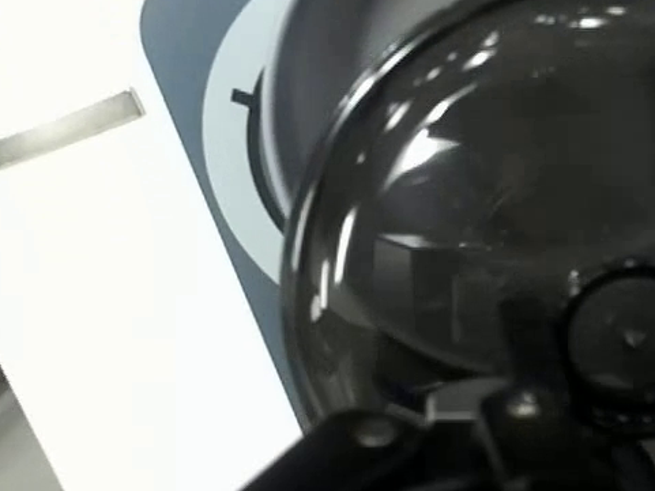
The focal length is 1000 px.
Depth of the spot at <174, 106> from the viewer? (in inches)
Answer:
About 11.6 inches.
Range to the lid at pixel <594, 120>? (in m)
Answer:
The depth is 0.162 metres.
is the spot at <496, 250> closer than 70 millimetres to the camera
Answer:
no
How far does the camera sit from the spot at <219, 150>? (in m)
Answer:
Somewhere near 0.296 metres.
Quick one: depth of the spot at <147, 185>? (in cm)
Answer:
It's 30.5 centimetres away.
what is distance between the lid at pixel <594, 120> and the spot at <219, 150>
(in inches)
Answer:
About 6.1 inches, straight-line.
